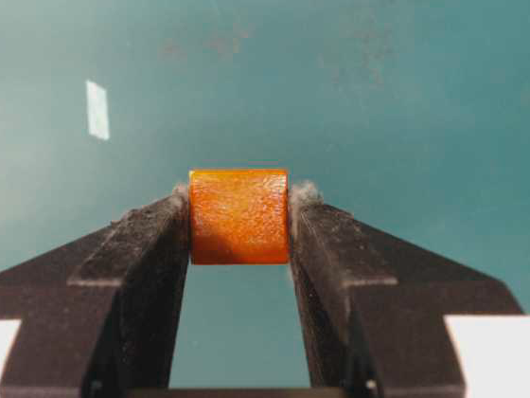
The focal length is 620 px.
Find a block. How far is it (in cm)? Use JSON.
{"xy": [239, 217], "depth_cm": 15.8}
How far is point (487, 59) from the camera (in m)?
0.387
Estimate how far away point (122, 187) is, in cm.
36.9
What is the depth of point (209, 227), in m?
0.158
